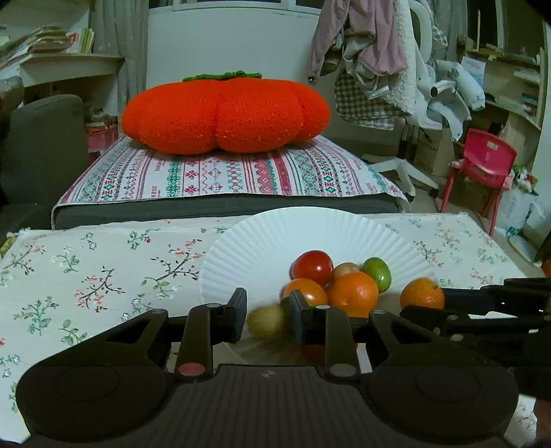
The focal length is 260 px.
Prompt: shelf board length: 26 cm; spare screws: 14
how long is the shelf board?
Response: the shelf board is 26 cm long.

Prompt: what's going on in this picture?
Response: a black robot gripper is at a table with a floral cloth, in front of a white bowl holding some small fruit or veg, with a cluttered room behind.

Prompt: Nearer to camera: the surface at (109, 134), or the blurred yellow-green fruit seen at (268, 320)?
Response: blurred yellow-green fruit seen at (268, 320)

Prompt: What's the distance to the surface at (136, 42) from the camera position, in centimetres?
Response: 111.0

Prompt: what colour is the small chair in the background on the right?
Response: the small chair is red.

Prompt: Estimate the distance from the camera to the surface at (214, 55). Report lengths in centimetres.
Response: 136.2

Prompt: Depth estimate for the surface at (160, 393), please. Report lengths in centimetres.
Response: 4.9

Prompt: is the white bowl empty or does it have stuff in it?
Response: it has stuff in it

